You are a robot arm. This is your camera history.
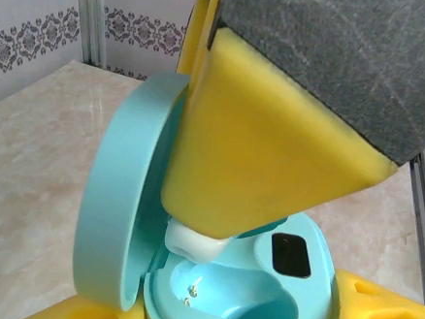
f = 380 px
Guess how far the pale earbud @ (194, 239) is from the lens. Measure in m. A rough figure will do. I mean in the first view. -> 0.08 m.
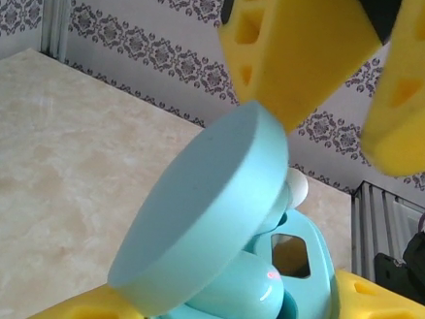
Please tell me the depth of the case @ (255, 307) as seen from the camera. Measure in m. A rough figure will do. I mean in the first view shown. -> 0.08 m.
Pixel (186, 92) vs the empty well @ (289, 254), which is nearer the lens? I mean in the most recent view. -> The empty well @ (289, 254).
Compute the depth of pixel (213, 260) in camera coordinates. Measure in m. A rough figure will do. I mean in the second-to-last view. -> 0.08 m.
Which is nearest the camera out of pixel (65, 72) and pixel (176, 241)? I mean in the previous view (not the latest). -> Pixel (176, 241).
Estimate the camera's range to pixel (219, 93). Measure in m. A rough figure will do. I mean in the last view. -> 0.79 m.
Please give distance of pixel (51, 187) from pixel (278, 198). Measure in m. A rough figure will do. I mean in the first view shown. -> 0.51 m.
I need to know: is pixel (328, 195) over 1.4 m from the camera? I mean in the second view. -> No.
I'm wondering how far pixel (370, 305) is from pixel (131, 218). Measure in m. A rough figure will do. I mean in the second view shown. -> 0.47 m.
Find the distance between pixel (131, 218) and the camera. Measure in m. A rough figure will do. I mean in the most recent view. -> 0.51 m.
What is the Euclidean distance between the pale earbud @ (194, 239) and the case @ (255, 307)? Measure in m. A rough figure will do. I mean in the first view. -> 0.02 m.
